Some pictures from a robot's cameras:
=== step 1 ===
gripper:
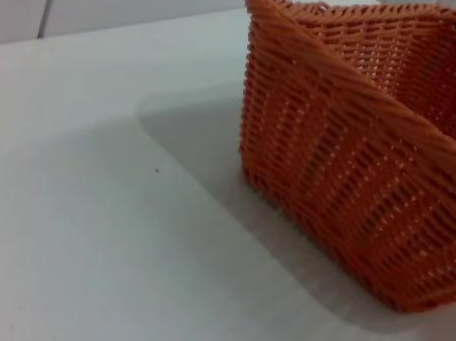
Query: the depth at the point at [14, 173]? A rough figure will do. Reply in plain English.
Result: Estimated at 28 cm.
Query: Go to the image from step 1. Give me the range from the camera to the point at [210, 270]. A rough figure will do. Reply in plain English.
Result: About 29 cm.
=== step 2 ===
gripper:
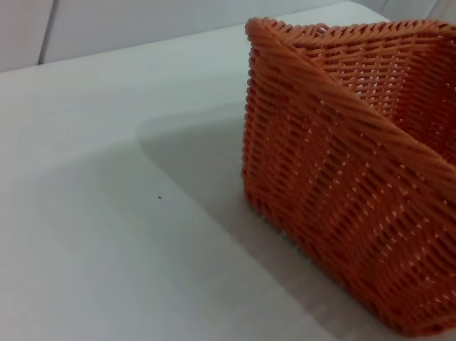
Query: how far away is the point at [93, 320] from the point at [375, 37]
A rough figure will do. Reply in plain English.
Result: They're about 28 cm apart.
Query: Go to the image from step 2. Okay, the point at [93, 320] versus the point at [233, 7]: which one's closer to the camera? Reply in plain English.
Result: The point at [93, 320], by the look of it.
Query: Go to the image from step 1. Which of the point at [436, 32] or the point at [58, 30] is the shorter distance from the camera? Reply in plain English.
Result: The point at [58, 30] is closer to the camera.
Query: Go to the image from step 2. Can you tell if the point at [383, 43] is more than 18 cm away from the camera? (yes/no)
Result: yes
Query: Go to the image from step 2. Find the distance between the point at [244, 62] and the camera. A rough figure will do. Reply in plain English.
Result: It's 53 cm away.
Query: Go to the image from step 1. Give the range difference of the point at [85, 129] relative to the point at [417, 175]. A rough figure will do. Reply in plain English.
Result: Roughly 7 cm.
